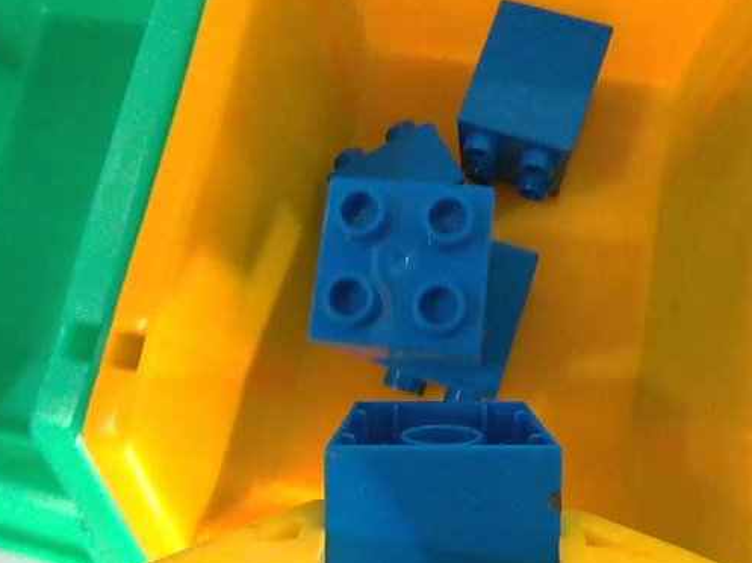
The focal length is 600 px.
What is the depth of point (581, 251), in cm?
17.9
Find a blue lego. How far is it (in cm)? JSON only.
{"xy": [444, 527], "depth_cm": 7.6}
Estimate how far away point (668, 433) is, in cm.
13.9
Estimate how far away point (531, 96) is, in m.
0.155
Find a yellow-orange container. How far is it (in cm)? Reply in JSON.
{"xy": [256, 170], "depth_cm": 12.9}
